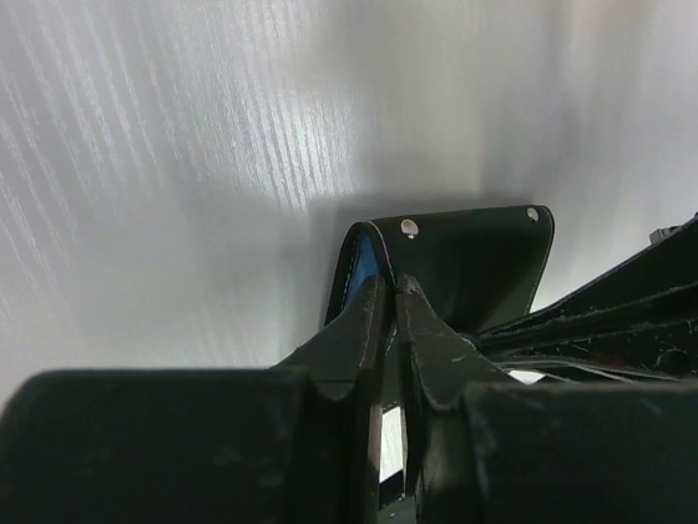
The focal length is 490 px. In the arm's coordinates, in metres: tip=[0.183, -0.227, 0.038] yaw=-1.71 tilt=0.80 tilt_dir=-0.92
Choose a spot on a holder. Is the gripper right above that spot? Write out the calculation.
Holder: pixel (481, 252)
Spot straight below the gripper: (358, 267)
Offset right in the picture ≈ 0.048 m
Offset up in the picture ≈ -0.002 m
Picture right, in the arm's axes = (cos(yaw), sin(yaw)) = (cos(-1.71), sin(-1.71)) = (-0.139, -0.990)
Picture up, in the arm's axes = (-sin(yaw), cos(yaw)) = (0.990, -0.139)
Move = offset right × picture right + offset up × picture up = 0.048 × (-0.139, -0.990) + (-0.002) × (0.990, -0.139) = (-0.009, -0.047) m
Goal = tip + move = (0.183, -0.227) + (-0.009, -0.047) = (0.174, -0.274) m
Distance to move = √((-0.009)² + (-0.047)²) = 0.048 m
Lined up (within 0.02 m)? 0.048 ≥ 0.02, so no
